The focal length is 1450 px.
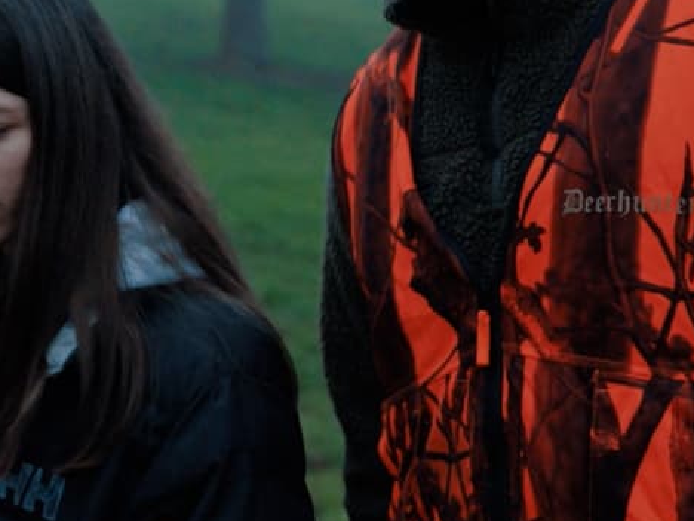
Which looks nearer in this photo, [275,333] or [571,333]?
[571,333]

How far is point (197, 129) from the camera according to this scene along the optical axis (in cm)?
1838

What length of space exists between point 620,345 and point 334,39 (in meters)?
27.9

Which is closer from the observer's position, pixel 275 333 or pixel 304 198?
pixel 275 333

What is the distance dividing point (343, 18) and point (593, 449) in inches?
1207

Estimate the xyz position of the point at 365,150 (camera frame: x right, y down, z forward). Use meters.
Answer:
(0.03, -0.16, 2.15)

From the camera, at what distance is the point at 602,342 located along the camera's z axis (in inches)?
71.6

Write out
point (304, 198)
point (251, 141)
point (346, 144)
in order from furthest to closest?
point (251, 141) → point (304, 198) → point (346, 144)

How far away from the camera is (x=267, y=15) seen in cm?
3137

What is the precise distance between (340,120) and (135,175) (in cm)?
36

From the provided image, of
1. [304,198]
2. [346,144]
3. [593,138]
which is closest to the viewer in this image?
[593,138]

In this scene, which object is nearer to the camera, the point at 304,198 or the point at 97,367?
the point at 97,367

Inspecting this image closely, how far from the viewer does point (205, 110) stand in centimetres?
2023

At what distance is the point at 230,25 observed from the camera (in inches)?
997

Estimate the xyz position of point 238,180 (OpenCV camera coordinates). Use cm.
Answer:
(-112, -83, 1493)

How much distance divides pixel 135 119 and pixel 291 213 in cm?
1104

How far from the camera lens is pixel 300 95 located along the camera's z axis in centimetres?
2289

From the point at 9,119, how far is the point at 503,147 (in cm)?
78

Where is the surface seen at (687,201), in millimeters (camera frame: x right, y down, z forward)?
(413, -72, 1767)

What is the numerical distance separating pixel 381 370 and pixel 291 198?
39.7 ft

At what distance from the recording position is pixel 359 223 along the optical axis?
7.04 feet

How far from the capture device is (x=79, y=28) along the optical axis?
2296mm

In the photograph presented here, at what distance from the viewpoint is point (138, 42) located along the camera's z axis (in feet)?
86.0
